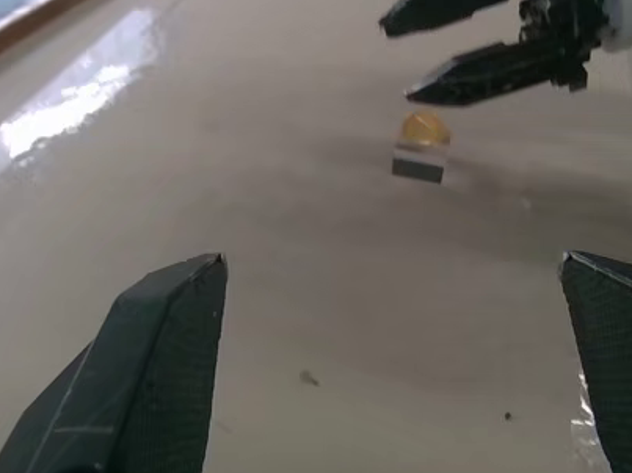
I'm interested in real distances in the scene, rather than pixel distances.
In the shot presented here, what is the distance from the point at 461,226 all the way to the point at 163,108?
0.604 ft

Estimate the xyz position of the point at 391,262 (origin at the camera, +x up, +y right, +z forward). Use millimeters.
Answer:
(-11, 34, 278)

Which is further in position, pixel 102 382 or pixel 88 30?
pixel 88 30

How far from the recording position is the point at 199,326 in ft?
0.284

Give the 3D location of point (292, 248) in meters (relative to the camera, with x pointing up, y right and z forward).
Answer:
(-0.005, -0.010, 0.280)

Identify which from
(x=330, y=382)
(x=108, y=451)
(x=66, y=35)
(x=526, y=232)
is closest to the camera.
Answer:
(x=108, y=451)

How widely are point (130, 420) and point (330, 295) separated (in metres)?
0.198

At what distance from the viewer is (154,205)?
297 mm

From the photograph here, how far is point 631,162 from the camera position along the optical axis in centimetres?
34.9

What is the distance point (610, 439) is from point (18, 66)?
15.93 inches

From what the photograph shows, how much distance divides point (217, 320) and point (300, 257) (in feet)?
0.584

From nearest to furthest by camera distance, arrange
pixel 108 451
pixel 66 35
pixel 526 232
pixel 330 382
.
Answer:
pixel 108 451 → pixel 330 382 → pixel 526 232 → pixel 66 35

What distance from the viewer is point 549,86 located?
405 mm

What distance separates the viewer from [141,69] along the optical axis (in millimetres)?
397

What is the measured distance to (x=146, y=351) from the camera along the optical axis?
68 mm

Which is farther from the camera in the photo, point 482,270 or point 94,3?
point 94,3

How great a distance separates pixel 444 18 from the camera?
1.061ft

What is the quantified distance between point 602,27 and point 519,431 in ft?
0.606

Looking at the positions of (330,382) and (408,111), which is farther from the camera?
(408,111)

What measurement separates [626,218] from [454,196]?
0.091 meters

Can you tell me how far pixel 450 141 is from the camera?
0.353m

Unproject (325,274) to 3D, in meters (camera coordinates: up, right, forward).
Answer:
(-0.016, 0.004, 0.268)

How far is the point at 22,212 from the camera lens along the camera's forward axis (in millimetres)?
289
